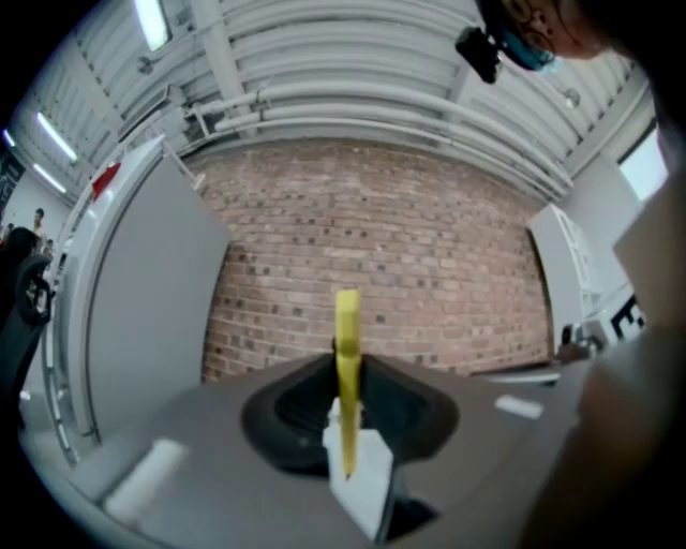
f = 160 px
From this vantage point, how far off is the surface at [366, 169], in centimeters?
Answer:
94.9 cm
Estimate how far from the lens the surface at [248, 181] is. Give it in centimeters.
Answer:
90.9 cm
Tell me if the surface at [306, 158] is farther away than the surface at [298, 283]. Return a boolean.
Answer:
true
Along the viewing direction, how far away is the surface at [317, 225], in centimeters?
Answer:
79.7 cm
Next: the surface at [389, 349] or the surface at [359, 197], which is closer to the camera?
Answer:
the surface at [389, 349]
